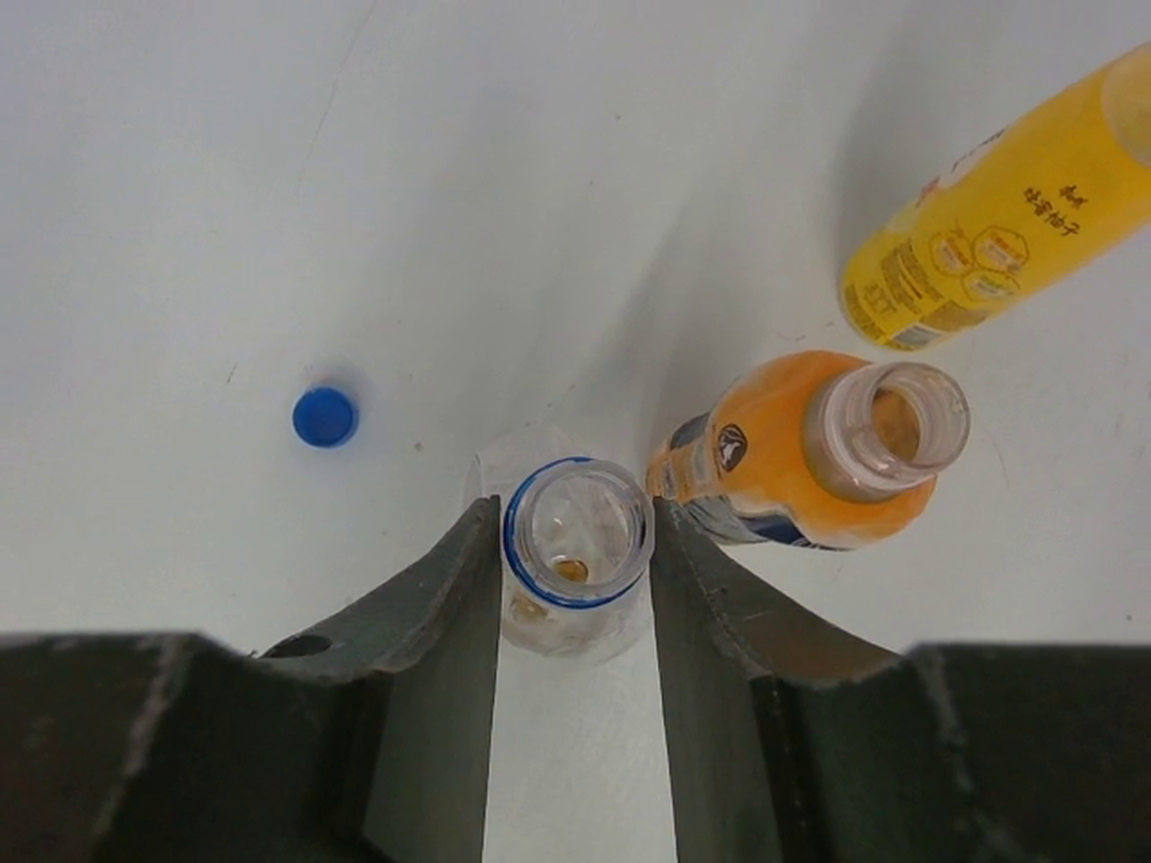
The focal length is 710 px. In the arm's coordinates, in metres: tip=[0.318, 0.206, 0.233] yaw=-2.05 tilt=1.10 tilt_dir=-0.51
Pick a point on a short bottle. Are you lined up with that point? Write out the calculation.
Short bottle: pixel (578, 540)
Spot straight below the gripper: (577, 515)
Offset right in the image ≈ -0.001 m
Offset up in the image ≈ -0.005 m
Image right, in the arm's axes = (cos(yaw), sin(yaw)) = (cos(-2.05), sin(-2.05)) = (-0.461, -0.887)
Image up, in the arm's axes = (-sin(yaw), cos(yaw)) = (0.887, -0.461)
Move = offset right × image right + offset up × image up = -0.001 × (-0.461, -0.887) + (-0.005) × (0.887, -0.461) = (-0.004, 0.003) m
Target = tip + move = (0.318, 0.206) + (-0.004, 0.003) = (0.314, 0.209) m
Length of the move = √((-0.004)² + 0.003²) = 0.005 m
Lined up (within 0.02 m)? 0.005 < 0.02, so yes
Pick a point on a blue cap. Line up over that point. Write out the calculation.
Blue cap: pixel (326, 418)
Spot straight below the gripper: (577, 515)
Offset right in the image ≈ -0.121 m
Offset up in the image ≈ 0.070 m
Image right, in the arm's axes = (cos(yaw), sin(yaw)) = (cos(-2.05), sin(-2.05)) = (-0.461, -0.887)
Image up, in the arm's axes = (-sin(yaw), cos(yaw)) = (0.887, -0.461)
Move = offset right × image right + offset up × image up = -0.121 × (-0.461, -0.887) + 0.070 × (0.887, -0.461) = (0.118, 0.075) m
Target = tip + move = (0.318, 0.206) + (0.118, 0.075) = (0.436, 0.281) m
Length of the move = √(0.118² + 0.075²) = 0.140 m
Lined up to begin with (within 0.02 m)? 0.140 ≥ 0.02, so no
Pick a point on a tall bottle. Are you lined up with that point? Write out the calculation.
Tall bottle: pixel (1052, 189)
Spot straight below the gripper: (577, 515)
Offset right in the image ≈ 0.169 m
Offset up in the image ≈ 0.119 m
Image right, in the arm's axes = (cos(yaw), sin(yaw)) = (cos(-2.05), sin(-2.05)) = (-0.461, -0.887)
Image up, in the arm's axes = (-sin(yaw), cos(yaw)) = (0.887, -0.461)
Move = offset right × image right + offset up × image up = 0.169 × (-0.461, -0.887) + 0.119 × (0.887, -0.461) = (0.028, -0.205) m
Target = tip + move = (0.318, 0.206) + (0.028, -0.205) = (0.346, 0.001) m
Length of the move = √(0.028² + (-0.205)²) = 0.207 m
Lined up (within 0.02 m)? 0.207 ≥ 0.02, so no
